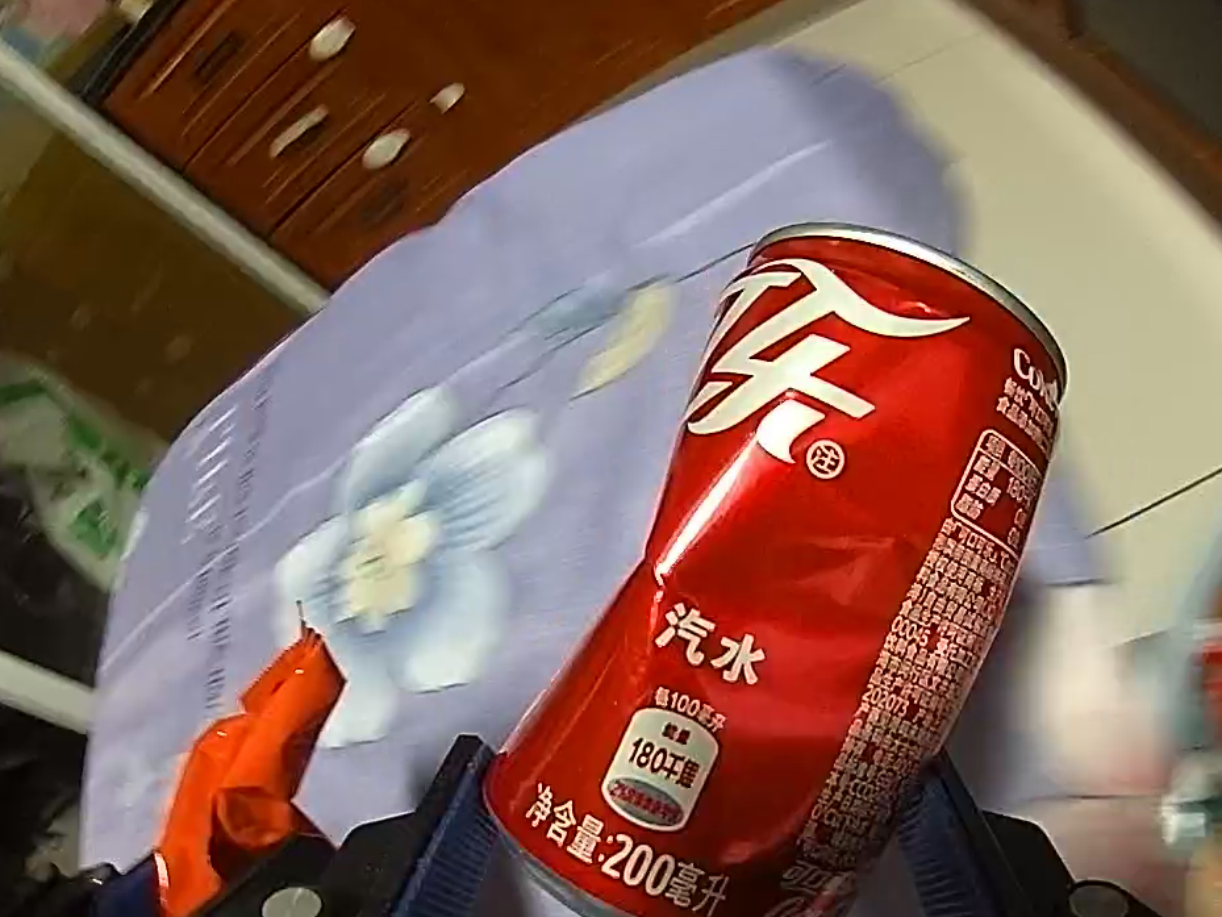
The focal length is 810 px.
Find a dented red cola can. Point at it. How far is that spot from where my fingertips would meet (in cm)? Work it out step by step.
Where the fingertips would meet: at (703, 772), depth ≈ 12.9 cm
Dented red cola can: at (705, 783), depth ≈ 8.8 cm
Forward = object depth - fingertip depth = 8.8 - 12.9 = -4.1 cm
Right of the fingertips ≈ 0.0 cm
Down from the fingertips ≈ -1.0 cm
Straight-line distance = sqrt(forward^2 + right^2 + down^2) = sqrt((-4.1)^2 + 0.0^2 + (-1.0)^2) = 4.2 cm
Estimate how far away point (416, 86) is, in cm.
111.6
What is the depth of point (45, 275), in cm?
105.3
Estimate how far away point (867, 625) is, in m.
0.091
